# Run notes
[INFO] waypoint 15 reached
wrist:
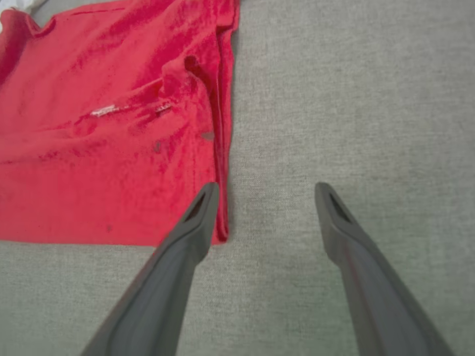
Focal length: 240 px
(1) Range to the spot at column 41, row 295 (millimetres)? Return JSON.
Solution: {"value_mm": 183}
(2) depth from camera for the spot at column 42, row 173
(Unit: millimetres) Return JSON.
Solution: {"value_mm": 193}
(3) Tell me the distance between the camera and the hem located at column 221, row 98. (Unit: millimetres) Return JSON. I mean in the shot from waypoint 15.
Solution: {"value_mm": 160}
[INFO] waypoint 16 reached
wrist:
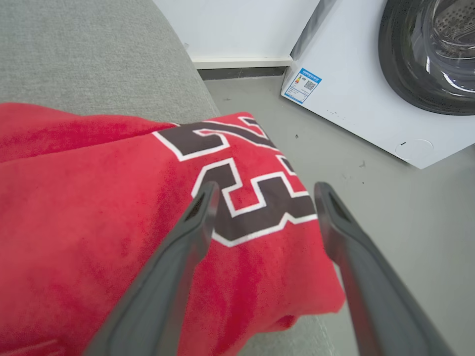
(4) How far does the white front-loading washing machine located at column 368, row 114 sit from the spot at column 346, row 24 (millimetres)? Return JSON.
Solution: {"value_mm": 257}
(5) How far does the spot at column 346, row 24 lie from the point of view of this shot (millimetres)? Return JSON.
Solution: {"value_mm": 532}
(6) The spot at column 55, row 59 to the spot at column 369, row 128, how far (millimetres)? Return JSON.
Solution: {"value_mm": 753}
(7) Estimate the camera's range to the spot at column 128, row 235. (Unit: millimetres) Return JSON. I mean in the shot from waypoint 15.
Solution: {"value_mm": 163}
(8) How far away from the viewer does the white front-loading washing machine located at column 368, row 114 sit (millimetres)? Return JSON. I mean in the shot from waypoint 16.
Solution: {"value_mm": 671}
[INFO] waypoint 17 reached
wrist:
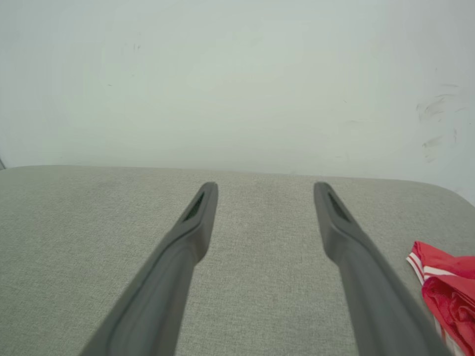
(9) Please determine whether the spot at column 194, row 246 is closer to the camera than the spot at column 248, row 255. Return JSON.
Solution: {"value": true}
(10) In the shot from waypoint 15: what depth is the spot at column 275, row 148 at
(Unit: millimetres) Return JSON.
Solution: {"value_mm": 144}
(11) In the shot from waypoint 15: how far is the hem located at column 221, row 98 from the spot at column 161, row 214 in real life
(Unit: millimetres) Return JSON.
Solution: {"value_mm": 84}
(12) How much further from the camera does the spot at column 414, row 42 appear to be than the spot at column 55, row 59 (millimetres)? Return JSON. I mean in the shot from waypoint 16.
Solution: {"value_mm": 303}
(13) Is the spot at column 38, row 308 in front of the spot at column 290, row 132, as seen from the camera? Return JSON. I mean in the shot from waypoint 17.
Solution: {"value": true}
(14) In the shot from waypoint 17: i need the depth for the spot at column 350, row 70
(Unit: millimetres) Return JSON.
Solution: {"value_mm": 540}
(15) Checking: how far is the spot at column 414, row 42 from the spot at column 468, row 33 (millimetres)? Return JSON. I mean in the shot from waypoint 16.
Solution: {"value_mm": 114}
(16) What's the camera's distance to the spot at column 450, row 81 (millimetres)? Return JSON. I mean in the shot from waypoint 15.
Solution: {"value_mm": 122}
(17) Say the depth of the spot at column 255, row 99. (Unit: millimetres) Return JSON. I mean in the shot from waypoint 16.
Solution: {"value_mm": 733}
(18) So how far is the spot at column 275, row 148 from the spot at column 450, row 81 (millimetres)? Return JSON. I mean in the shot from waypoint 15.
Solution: {"value_mm": 108}
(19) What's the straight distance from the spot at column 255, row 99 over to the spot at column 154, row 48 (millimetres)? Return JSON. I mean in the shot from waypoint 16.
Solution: {"value_mm": 551}
